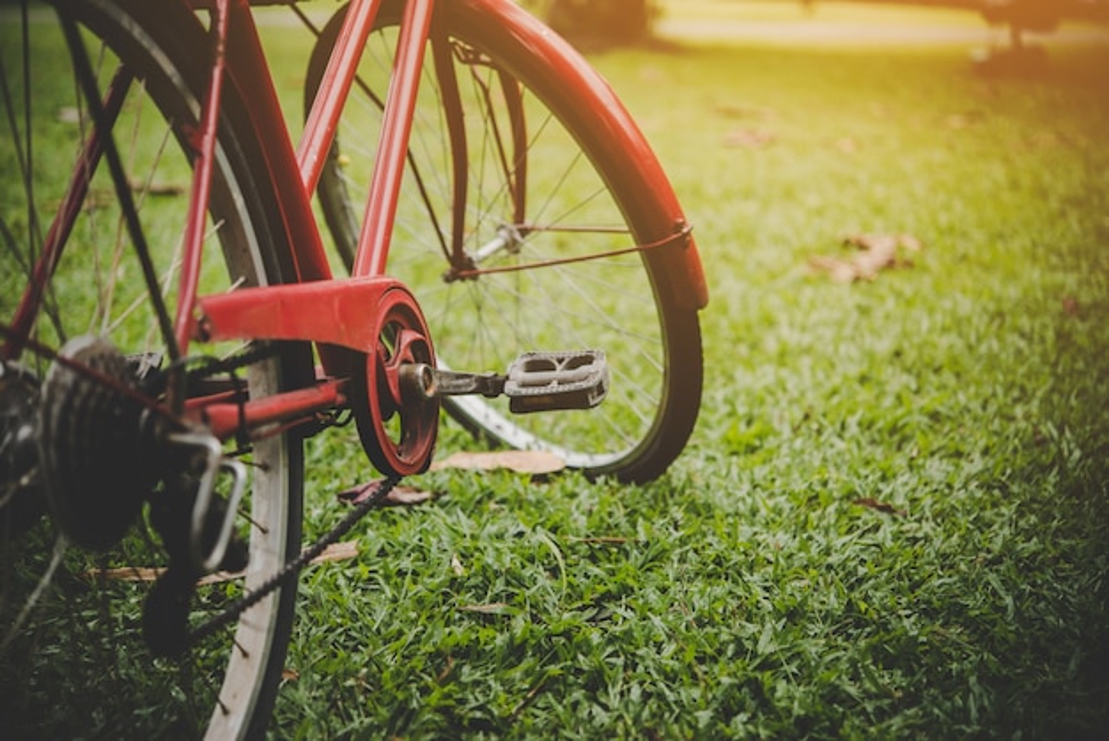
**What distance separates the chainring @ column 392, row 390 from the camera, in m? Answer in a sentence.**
Along the camera's viewing axis, the chainring @ column 392, row 390 is 1.121 m out.

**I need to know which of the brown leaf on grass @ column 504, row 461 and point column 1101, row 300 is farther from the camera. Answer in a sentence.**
Comparing how far the brown leaf on grass @ column 504, row 461 and point column 1101, row 300 are from the camera, the farther is point column 1101, row 300.

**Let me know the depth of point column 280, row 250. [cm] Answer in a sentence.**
The range from the camera to point column 280, row 250 is 104.4 cm.

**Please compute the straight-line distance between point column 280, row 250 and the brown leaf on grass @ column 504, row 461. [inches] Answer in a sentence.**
In the real scene, point column 280, row 250 and the brown leaf on grass @ column 504, row 461 are separated by 19.8 in, point to point.

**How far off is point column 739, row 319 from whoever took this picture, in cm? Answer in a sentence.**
Seen from the camera, point column 739, row 319 lies at a depth of 190.4 cm.

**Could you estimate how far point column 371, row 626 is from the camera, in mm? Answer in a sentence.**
Point column 371, row 626 is at a depth of 1204 mm.

